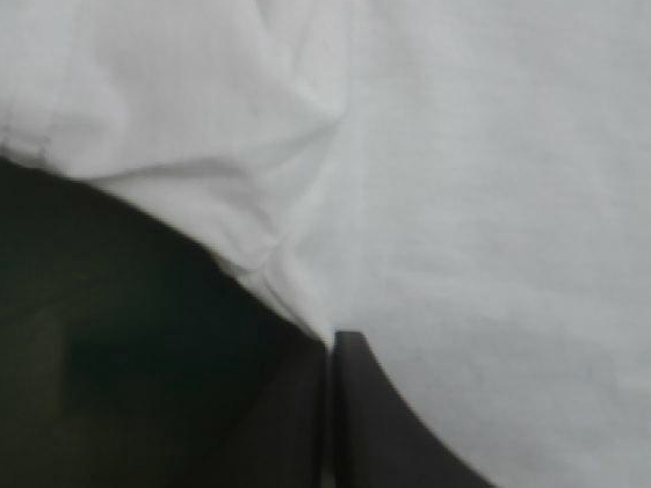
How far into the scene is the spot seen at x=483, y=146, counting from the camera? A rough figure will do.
About 13 cm.
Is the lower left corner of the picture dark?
Yes, very dark
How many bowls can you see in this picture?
There are no bowls in view.
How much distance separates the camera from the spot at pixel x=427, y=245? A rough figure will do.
About 13 cm.
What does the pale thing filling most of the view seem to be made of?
Thin woven fabric
